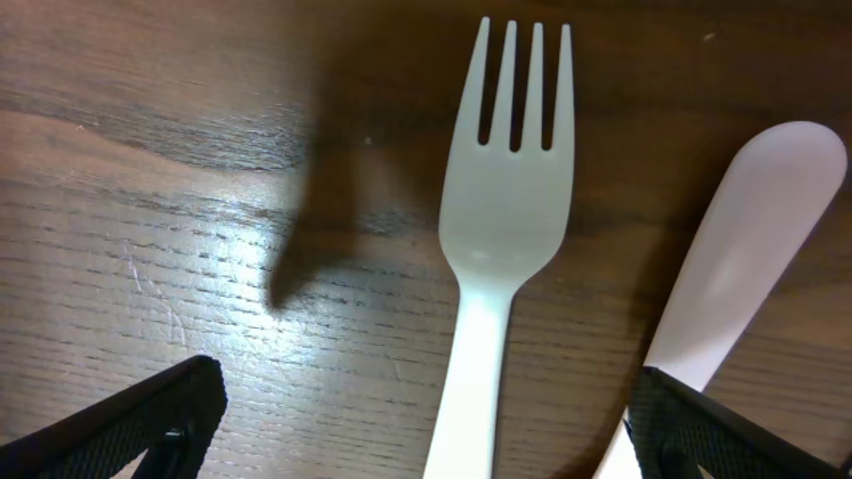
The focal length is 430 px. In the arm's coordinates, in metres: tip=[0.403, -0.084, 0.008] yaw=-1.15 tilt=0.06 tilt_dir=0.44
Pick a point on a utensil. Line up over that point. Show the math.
Utensil: pixel (782, 180)
Spot straight below the gripper: (422, 341)
Gap right in the picture ≈ 0.072 m
Gap up in the picture ≈ 0.047 m
Picture right, in the arm's axes = (cos(yaw), sin(yaw)) = (cos(-1.15), sin(-1.15)) = (0.408, -0.913)
Picture up, in the arm's axes = (-sin(yaw), cos(yaw)) = (0.913, 0.408)
Move = gap right · picture right + gap up · picture up = 0.072 · (0.408, -0.913) + 0.047 · (0.913, 0.408) = (0.072, -0.047) m
New position = tip + move = (0.403, -0.084) + (0.072, -0.047) = (0.475, -0.131) m
Length of the move = √(0.072² + (-0.047)²) = 0.086 m
Lined up to begin with (within 0.02 m)? 0.086 ≥ 0.02, so no
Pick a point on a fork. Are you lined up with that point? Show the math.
Fork: pixel (507, 186)
Spot straight below the gripper: (422, 341)
Gap right in the picture ≈ 0.017 m
Gap up in the picture ≈ 0.046 m
Picture right, in the arm's axes = (cos(yaw), sin(yaw)) = (cos(-1.15), sin(-1.15)) = (0.408, -0.913)
Picture up, in the arm's axes = (-sin(yaw), cos(yaw)) = (0.913, 0.408)
Move = gap right · picture right + gap up · picture up = 0.017 · (0.408, -0.913) + 0.046 · (0.913, 0.408) = (0.049, 0.003) m
New position = tip + move = (0.403, -0.084) + (0.049, 0.003) = (0.452, -0.081) m
Length of the move = √(0.049² + 0.003²) = 0.049 m
Lined up (within 0.02 m)? 0.049 ≥ 0.02, so no
